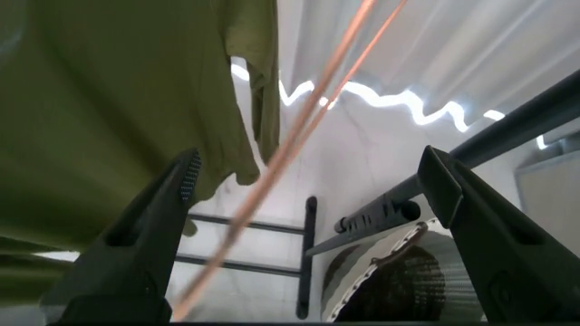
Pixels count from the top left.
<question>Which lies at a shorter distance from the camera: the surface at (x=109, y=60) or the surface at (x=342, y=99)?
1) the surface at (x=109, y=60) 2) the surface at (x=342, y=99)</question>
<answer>1)</answer>
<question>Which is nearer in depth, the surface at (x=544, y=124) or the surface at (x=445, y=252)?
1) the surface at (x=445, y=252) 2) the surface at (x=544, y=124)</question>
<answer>2)</answer>
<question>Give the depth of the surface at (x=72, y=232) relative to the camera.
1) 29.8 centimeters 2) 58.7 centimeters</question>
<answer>1)</answer>
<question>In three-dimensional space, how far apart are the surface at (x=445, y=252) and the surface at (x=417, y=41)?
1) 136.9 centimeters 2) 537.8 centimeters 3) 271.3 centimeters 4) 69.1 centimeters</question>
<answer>4)</answer>
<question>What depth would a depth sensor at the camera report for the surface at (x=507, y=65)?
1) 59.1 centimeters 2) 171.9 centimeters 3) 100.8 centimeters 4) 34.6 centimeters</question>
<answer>3)</answer>
